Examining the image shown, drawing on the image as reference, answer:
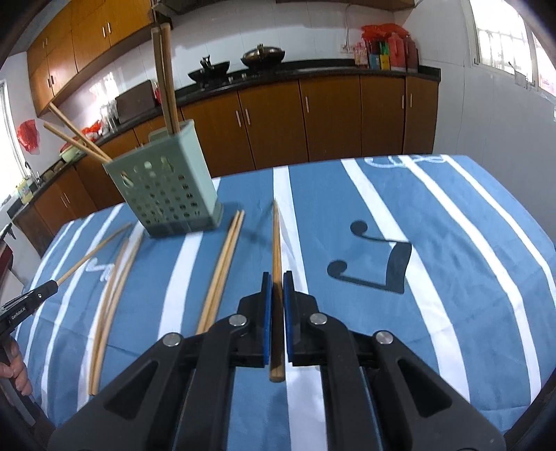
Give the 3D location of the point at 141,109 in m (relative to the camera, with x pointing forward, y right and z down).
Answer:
(1.410, -1.214, -1.051)

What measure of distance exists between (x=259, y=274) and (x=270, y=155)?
4.289ft

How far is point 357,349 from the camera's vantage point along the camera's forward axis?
66 mm

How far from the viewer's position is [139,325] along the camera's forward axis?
0.618 feet

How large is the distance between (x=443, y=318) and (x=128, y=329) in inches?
13.27

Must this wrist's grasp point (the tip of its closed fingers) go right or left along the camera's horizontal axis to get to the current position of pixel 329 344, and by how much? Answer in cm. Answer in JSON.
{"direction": "right", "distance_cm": 1.7}

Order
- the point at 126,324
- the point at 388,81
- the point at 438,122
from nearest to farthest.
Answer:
the point at 126,324 < the point at 388,81 < the point at 438,122

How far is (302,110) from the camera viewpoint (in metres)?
1.217

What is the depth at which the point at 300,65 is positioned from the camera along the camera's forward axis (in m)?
1.423

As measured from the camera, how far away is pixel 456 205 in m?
0.250

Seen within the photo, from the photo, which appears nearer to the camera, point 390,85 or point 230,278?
point 230,278

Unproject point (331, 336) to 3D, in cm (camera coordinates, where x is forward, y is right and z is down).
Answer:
(6.7, 2.0, 3.9)

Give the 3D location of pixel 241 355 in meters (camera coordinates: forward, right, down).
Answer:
(0.064, -0.012, 0.045)

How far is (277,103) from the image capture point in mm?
1177

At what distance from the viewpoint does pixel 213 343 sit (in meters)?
0.063

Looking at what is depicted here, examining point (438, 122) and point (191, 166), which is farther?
point (438, 122)

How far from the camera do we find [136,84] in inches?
50.96

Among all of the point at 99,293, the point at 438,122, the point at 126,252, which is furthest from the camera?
the point at 438,122

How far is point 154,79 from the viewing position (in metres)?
1.315

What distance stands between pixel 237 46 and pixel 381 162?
1.702 meters

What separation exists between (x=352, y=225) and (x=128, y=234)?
0.373 m

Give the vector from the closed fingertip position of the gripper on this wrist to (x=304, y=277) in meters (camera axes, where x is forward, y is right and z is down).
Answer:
(0.084, 0.027, 0.016)

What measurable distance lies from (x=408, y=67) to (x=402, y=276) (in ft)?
6.279

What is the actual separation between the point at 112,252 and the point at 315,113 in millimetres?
1338

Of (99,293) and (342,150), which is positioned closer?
(99,293)

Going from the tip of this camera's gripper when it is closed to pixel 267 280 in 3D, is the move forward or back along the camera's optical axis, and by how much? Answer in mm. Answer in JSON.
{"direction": "back", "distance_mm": 19}

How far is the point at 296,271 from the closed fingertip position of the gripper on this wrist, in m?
0.094
